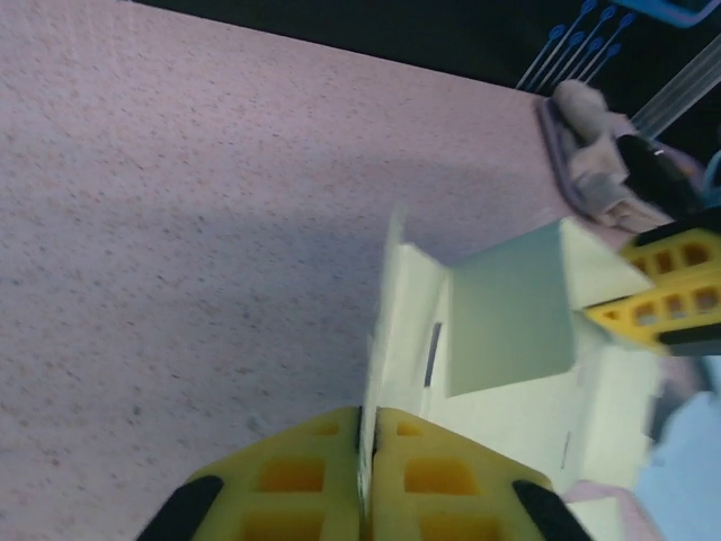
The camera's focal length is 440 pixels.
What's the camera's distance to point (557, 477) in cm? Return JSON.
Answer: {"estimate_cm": 23.8}
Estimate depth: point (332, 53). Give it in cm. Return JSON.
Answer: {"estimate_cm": 50.8}
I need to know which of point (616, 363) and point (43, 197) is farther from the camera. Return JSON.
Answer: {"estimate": "point (43, 197)"}
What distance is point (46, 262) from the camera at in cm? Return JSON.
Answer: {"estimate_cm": 26.6}
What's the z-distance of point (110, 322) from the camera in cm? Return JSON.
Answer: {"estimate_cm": 26.0}
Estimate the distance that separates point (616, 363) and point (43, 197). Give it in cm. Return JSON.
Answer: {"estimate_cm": 37.3}
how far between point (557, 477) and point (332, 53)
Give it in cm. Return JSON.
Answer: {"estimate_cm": 47.5}
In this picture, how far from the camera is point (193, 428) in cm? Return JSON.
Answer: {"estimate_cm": 24.6}
